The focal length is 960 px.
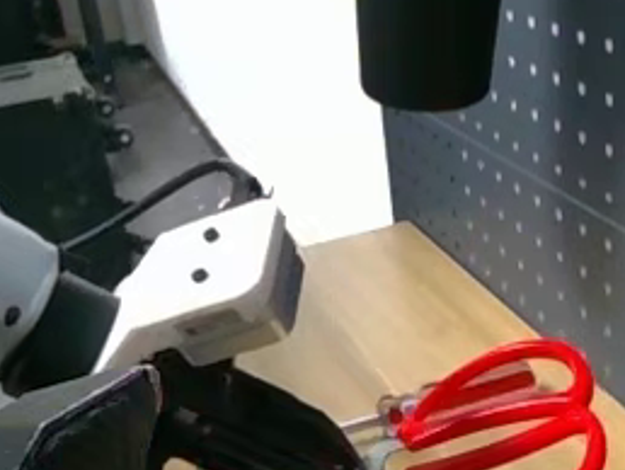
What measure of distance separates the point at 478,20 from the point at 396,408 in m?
0.19

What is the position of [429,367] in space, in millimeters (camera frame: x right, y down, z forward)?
(70, 78, 560)

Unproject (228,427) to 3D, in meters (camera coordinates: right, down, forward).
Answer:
(-0.030, 0.069, 0.342)

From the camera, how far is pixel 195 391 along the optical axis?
1.094 ft

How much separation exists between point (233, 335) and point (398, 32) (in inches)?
6.66

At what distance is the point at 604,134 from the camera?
1.506 ft

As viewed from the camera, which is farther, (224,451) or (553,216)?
(553,216)

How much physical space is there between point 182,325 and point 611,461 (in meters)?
0.23

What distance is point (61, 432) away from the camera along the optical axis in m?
0.08

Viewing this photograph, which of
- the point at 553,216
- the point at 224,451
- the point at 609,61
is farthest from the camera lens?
the point at 553,216

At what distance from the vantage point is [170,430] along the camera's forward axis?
1.088 feet

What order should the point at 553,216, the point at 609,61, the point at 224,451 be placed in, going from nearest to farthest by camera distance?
the point at 224,451 < the point at 609,61 < the point at 553,216

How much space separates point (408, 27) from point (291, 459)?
19.1cm

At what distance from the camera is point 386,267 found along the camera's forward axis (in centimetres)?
69.3

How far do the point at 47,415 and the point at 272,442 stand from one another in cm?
28.0

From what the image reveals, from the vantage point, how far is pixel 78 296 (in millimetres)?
345

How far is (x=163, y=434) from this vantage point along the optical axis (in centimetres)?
33.2

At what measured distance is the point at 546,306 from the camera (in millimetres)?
568

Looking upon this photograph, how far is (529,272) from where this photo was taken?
1.908 feet

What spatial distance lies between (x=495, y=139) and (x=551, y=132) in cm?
8.1

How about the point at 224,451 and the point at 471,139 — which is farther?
the point at 471,139

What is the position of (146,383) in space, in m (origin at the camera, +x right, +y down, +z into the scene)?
(-0.017, 0.016, 0.100)

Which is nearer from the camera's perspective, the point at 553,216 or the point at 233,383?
the point at 233,383
